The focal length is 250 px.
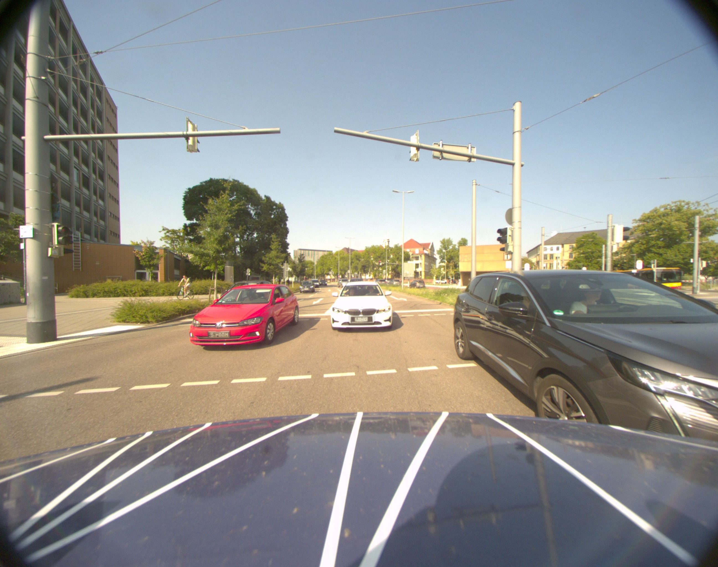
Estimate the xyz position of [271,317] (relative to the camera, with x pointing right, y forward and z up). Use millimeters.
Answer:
(-2235, 6308, -786)

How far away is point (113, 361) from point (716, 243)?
4035 inches

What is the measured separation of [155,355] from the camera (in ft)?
19.3

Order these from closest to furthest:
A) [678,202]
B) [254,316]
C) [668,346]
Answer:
[668,346] < [254,316] < [678,202]

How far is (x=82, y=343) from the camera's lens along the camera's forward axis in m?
7.19

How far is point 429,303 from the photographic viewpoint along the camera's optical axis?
52.1ft

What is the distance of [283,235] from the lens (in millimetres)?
44163

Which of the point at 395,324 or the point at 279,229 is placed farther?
the point at 279,229

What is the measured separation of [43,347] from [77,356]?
1577mm

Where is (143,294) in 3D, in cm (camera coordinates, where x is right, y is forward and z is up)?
(-1845, 2141, -68)

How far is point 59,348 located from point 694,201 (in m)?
106

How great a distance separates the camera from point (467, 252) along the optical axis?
46.7 meters

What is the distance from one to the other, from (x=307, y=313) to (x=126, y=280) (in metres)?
26.3

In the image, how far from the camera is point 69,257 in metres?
7.22

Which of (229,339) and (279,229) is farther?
(279,229)

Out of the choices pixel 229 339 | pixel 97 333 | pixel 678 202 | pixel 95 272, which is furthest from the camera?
pixel 678 202

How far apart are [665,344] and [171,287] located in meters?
28.6

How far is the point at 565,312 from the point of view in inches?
143

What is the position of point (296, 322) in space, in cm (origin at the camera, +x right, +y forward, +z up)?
(-223, 883, -126)

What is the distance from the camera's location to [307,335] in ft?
24.9

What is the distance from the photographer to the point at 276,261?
27.0 m

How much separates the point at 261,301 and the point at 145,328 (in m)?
4.74
